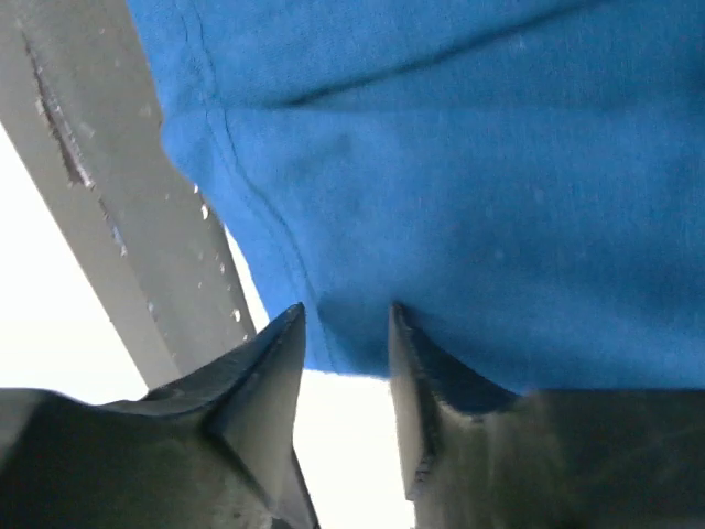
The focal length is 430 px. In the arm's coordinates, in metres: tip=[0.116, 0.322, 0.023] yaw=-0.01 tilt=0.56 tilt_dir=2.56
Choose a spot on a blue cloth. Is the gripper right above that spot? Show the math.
Blue cloth: at (483, 164)
Spot straight below the gripper: (345, 315)
Error right in the picture ≈ 0.038 m
Error up in the picture ≈ 0.060 m
Picture right, in the arm's axes = (cos(yaw), sin(yaw)) = (cos(-0.01), sin(-0.01)) = (1.000, -0.010)
Picture up, in the arm's axes = (-sin(yaw), cos(yaw)) = (0.010, 1.000)
Move = error right × picture right + error up × picture up = 0.038 × (1.000, -0.010) + 0.060 × (0.010, 1.000) = (0.039, 0.060) m
Goal = tip + move = (0.116, 0.322) + (0.039, 0.060) = (0.155, 0.382) m
Distance to move = √(0.039² + 0.060²) = 0.072 m
Lined up (within 0.02 m)? 0.072 ≥ 0.02, so no
